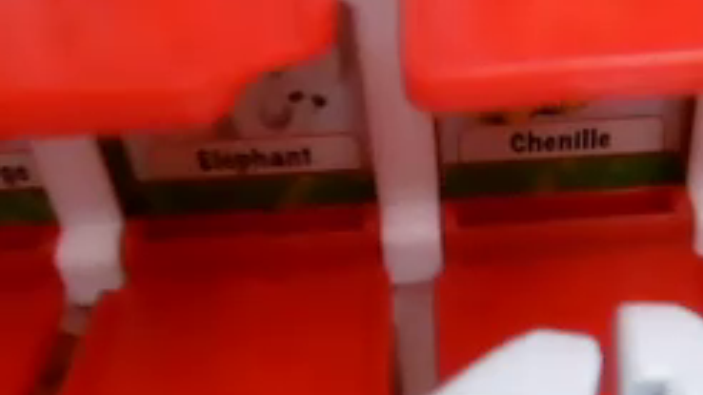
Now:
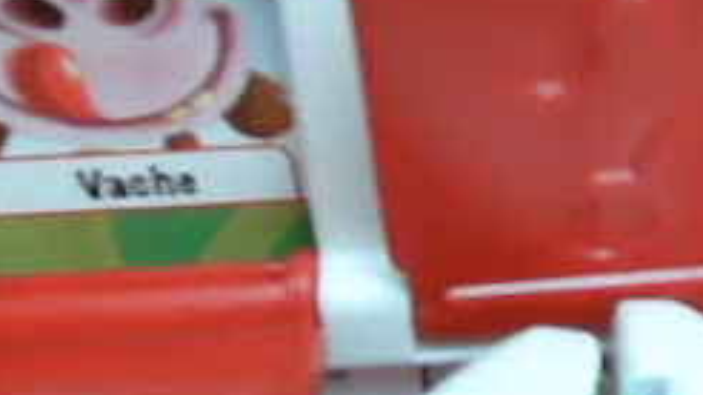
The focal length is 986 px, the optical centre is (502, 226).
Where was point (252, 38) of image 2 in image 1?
out of view
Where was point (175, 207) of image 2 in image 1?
out of view
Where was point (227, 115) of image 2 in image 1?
out of view
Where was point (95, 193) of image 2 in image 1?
out of view
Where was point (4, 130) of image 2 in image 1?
out of view
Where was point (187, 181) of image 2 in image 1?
out of view
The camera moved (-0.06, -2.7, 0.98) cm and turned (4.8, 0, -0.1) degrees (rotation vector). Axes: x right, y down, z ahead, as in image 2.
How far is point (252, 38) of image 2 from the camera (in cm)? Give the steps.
In image 1: out of view, so can't triangulate
Depth by eye ≈ 6.2 cm
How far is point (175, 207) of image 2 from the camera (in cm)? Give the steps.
In image 1: out of view, so can't triangulate
Depth by eye ≈ 6.9 cm
